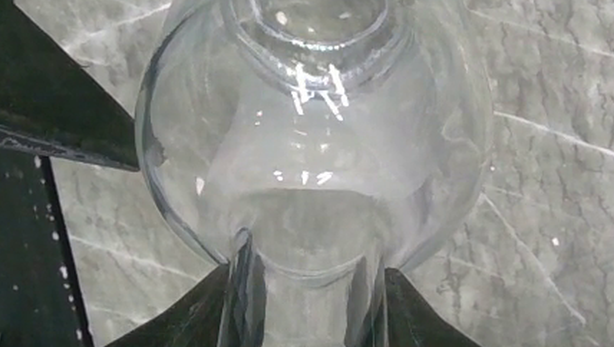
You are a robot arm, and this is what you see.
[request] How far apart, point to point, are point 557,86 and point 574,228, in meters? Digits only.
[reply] 0.069
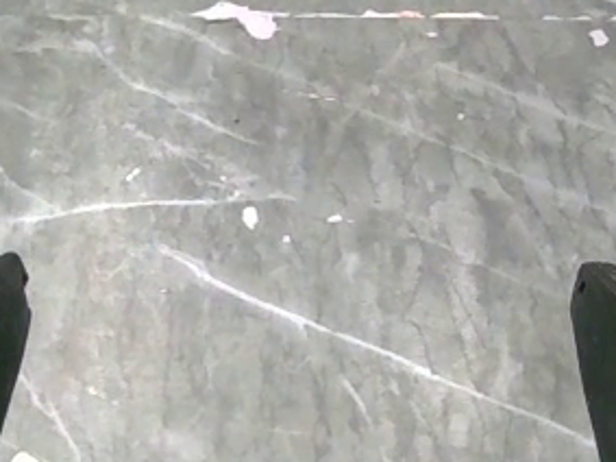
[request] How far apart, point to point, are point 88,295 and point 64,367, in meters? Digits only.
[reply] 0.025
